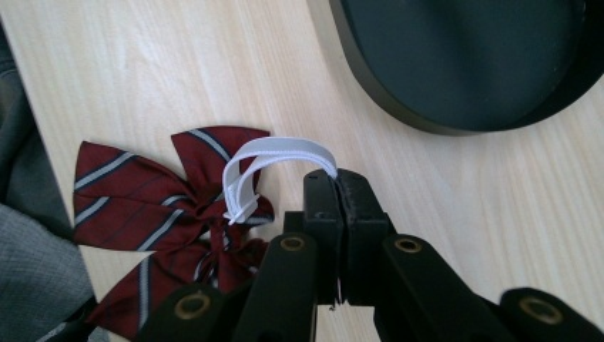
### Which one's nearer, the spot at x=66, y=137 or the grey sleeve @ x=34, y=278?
the spot at x=66, y=137

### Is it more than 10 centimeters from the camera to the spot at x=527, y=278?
yes

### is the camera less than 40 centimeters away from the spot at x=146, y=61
yes

